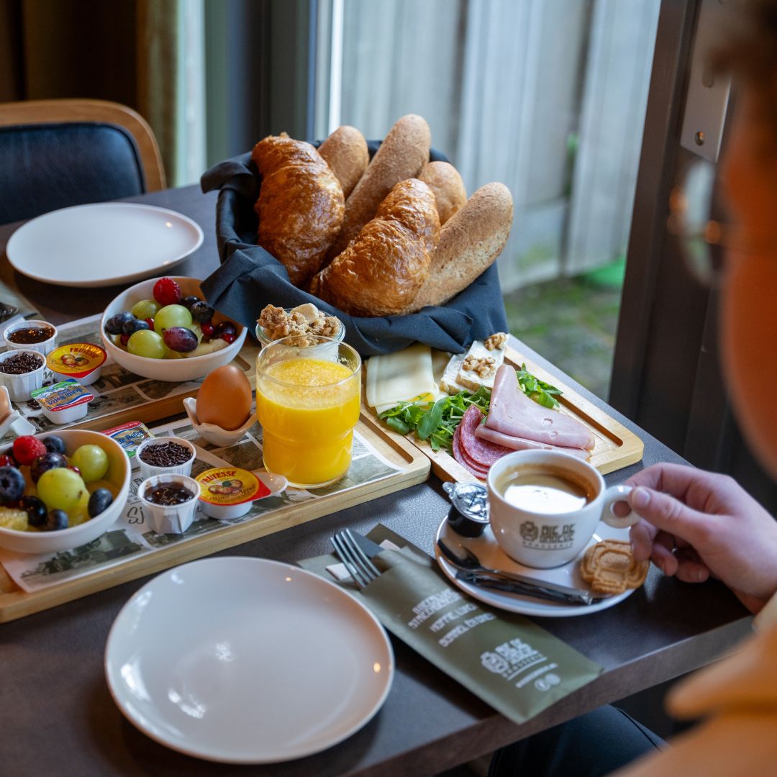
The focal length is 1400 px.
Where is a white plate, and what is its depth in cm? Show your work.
Location: (247, 662)
Edges: (105, 655), (391, 669)
Size in the image = √((391 - 105)² + (669 - 655)²) = 286 px
Actual size ≈ 18.1 cm
Distance = focal length · actual size / size in the image = 1400 · 18.1 / 286 = 88.6 cm
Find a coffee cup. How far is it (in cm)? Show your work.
Location: (550, 506)
Edges: (488, 502), (639, 516)
Size in the image = √((639 - 488)² + (516 - 502)²) = 152 px
Actual size ≈ 10.1 cm
Distance = focal length · actual size / size in the image = 1400 · 10.1 / 152 = 93.0 cm
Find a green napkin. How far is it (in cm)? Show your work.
Location: (467, 634)
Edges: (306, 560), (570, 692)
Size in the image = √((570 - 306)² + (692 - 560)²) = 295 px
Actual size ≈ 18.9 cm
Distance = focal length · actual size / size in the image = 1400 · 18.9 / 295 = 89.7 cm
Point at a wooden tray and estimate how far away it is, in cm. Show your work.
Location: (574, 406)
Edges: (376, 423), (632, 432)
Size in the image = √((632 - 376)² + (432 - 423)²) = 256 px
Actual size ≈ 20.1 cm
Distance = focal length · actual size / size in the image = 1400 · 20.1 / 256 = 109.9 cm
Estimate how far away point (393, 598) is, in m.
0.92
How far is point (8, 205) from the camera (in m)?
1.64
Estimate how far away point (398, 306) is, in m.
1.19
